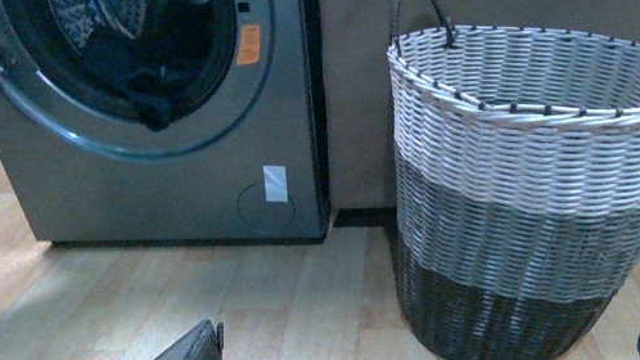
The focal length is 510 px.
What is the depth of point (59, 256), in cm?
104.2
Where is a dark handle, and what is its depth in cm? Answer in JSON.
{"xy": [446, 25], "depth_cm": 77.7}
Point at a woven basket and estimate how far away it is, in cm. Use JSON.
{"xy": [546, 143], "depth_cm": 55.0}
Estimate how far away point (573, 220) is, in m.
0.602
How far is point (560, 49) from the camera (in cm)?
80.9
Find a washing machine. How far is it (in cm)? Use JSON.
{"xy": [212, 66], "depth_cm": 83.7}
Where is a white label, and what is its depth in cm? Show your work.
Location: (273, 172)
Edge pixels: (274, 166), (277, 201)
Span in the image = sqrt((277 - 274)^2 + (201 - 166)^2) = 35 px
Physical span: about 6.9 cm
Distance from the camera = focal length * physical span / span in the image = 510 * 6.9 / 35 = 100.5 cm
